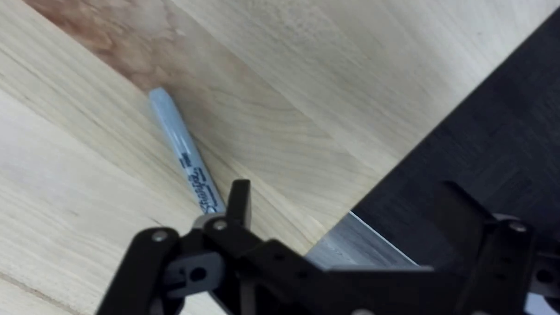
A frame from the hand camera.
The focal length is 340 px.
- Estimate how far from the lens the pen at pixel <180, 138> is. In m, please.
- It's about 0.166 m away.
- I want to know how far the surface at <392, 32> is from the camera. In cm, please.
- Somewhere near 16.4 cm.
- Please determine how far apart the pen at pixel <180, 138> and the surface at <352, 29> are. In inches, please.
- Looks like 3.8 in.
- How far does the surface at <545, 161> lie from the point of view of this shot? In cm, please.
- 118.7 cm, roughly.
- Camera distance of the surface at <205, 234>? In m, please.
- The depth is 0.111 m.
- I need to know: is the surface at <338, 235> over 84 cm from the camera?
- yes
